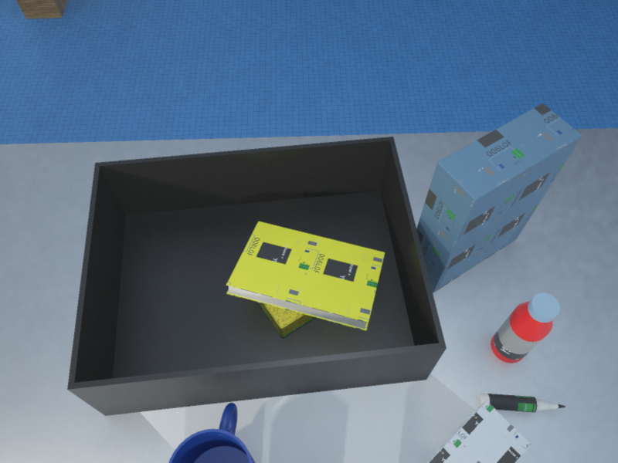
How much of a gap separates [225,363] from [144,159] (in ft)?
0.948

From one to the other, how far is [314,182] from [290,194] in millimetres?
44

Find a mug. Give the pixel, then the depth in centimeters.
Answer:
(215, 444), 62.2 centimeters

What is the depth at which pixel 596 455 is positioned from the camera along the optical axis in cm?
63.4

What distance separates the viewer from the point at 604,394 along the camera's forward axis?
67.1 cm

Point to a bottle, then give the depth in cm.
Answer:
(524,328), 61.1 cm

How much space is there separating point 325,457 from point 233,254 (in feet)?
0.984

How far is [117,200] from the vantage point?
2.547 ft

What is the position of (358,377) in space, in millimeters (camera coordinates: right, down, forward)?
(58, 173, 639)

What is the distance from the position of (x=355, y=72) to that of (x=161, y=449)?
60.68 inches

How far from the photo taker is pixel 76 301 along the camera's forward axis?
2.429 feet

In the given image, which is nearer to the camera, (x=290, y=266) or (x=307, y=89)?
(x=290, y=266)

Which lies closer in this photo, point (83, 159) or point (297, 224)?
point (297, 224)

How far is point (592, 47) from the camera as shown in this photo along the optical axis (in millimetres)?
1963

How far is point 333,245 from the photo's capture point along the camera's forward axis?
2.362 ft

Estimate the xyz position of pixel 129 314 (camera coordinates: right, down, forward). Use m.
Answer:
(-0.242, 0.112, 0.726)

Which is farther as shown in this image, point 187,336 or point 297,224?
point 297,224

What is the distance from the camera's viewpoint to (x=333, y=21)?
2047mm

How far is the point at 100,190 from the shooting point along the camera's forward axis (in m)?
0.705
